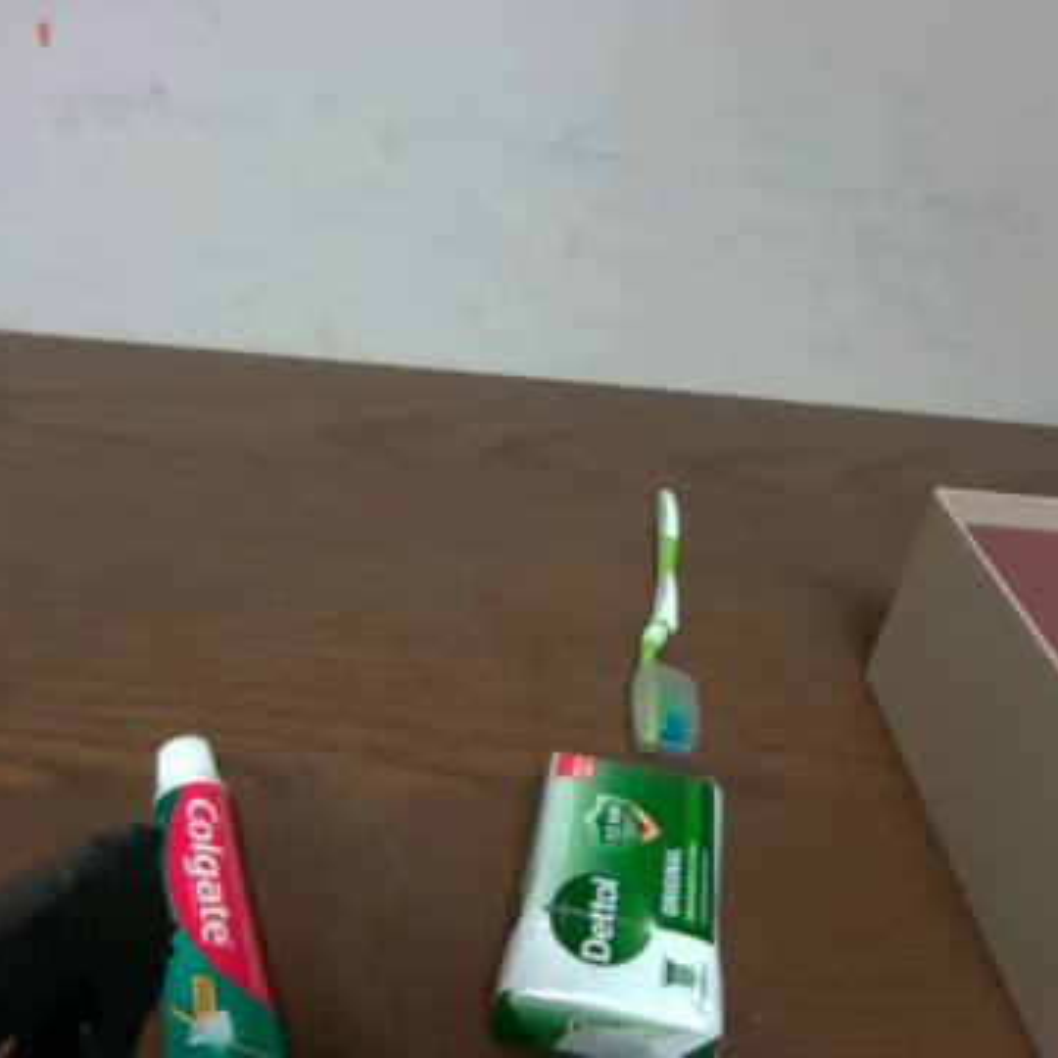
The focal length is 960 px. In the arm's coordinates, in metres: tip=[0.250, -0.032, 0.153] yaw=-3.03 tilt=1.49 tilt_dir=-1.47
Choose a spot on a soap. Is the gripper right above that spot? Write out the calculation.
Soap: pixel (612, 953)
Where the gripper would land: below the picture
Gap right in the picture ≈ 0.026 m
Gap up in the picture ≈ 0.090 m
Picture right, in the arm's axes = (cos(yaw), sin(yaw)) = (cos(-3.03), sin(-3.03)) = (-0.994, -0.111)
Picture up, in the arm's axes = (-sin(yaw), cos(yaw)) = (0.111, -0.994)
Move = gap right × picture right + gap up × picture up = 0.026 × (-0.994, -0.111) + 0.090 × (0.111, -0.994) = (-0.016, -0.092) m
Goal = tip + move = (0.250, -0.032) + (-0.016, -0.092) = (0.234, -0.124) m
Distance to move = √((-0.016)² + (-0.092)²) = 0.093 m
Lined up (within 0.02 m)? 0.093 ≥ 0.02, so no
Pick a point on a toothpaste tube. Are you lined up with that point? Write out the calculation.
Toothpaste tube: pixel (221, 1018)
Where the gripper would land: below the picture
Gap right in the picture ≈ -0.067 m
Gap up in the picture ≈ 0.070 m
Picture right, in the arm's axes = (cos(yaw), sin(yaw)) = (cos(-3.03), sin(-3.03)) = (-0.994, -0.111)
Picture up, in the arm's axes = (-sin(yaw), cos(yaw)) = (0.111, -0.994)
Move = gap right × picture right + gap up × picture up = -0.067 × (-0.994, -0.111) + 0.070 × (0.111, -0.994) = (0.074, -0.062) m
Goal = tip + move = (0.250, -0.032) + (0.074, -0.062) = (0.324, -0.094) m
Distance to move = √(0.074² + (-0.062)²) = 0.097 m
Lined up (within 0.02 m)? 0.097 ≥ 0.02, so no
